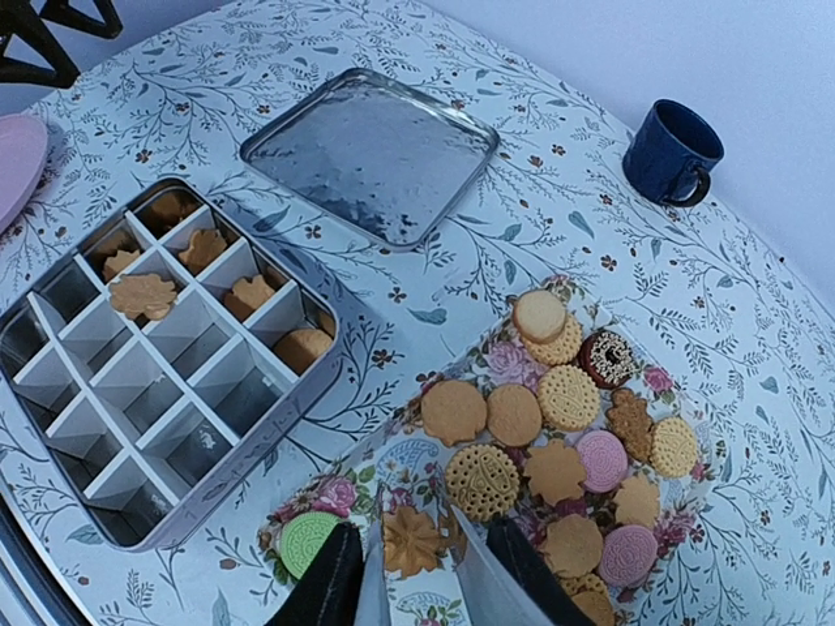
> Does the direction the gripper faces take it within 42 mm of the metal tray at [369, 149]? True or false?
false
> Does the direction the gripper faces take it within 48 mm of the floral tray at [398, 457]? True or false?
false
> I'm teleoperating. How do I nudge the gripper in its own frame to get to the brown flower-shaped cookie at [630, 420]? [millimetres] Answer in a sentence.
Move 150 mm to the right, 106 mm down and 163 mm forward.
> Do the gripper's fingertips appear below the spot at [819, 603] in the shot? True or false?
False.
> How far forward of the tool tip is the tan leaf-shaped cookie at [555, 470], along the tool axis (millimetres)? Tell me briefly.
Roughly 129 mm ahead of the tips.
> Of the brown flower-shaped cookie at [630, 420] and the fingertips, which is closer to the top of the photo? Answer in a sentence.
The brown flower-shaped cookie at [630, 420] is nearer the top of the photo than the fingertips.
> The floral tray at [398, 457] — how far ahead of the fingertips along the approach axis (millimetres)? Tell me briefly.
Approx. 138 mm.
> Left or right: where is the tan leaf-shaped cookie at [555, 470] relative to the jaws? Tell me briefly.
Looks like right.
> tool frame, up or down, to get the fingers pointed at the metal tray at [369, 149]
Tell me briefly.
The gripper should go up.
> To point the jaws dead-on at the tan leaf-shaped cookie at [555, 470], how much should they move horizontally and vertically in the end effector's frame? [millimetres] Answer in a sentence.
The gripper should go 85 mm to the right and 114 mm down.
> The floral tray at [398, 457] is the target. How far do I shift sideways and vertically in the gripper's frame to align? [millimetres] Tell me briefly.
You'd move 13 mm to the left and 107 mm down.
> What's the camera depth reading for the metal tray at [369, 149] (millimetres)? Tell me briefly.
380 mm.
